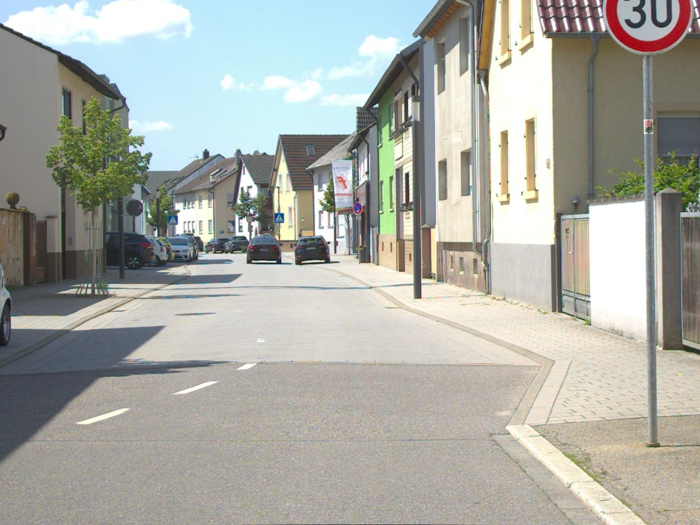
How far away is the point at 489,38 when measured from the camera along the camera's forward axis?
33839 mm

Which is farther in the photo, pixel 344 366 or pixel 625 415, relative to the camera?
pixel 344 366

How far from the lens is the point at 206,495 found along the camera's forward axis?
28.8ft

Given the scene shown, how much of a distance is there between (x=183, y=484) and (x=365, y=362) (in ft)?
24.1

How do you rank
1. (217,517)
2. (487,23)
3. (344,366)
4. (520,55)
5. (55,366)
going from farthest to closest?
(487,23), (520,55), (55,366), (344,366), (217,517)

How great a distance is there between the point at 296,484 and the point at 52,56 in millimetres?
40928

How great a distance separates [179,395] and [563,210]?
14.0 meters

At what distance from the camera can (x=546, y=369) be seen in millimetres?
15843

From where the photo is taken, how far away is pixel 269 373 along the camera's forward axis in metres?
15.0

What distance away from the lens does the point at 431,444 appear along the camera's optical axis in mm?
10851

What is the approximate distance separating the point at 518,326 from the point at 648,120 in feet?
18.7

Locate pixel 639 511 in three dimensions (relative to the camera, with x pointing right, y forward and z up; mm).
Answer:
(1574, 8140, -1343)

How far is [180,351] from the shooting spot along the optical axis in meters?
18.3

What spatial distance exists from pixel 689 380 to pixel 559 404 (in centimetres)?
179

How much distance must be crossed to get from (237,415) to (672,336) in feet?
23.5

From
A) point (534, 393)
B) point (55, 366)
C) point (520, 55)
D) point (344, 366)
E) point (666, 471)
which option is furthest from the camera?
point (520, 55)

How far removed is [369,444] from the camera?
1084cm

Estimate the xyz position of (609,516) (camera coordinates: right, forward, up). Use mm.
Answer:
(1378, 7968, -1342)

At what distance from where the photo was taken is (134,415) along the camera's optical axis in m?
12.4

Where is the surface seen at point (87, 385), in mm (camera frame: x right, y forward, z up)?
(-2582, 14768, -1206)

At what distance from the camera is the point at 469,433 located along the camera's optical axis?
451 inches

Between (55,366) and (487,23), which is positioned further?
(487,23)

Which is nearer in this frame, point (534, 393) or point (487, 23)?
point (534, 393)
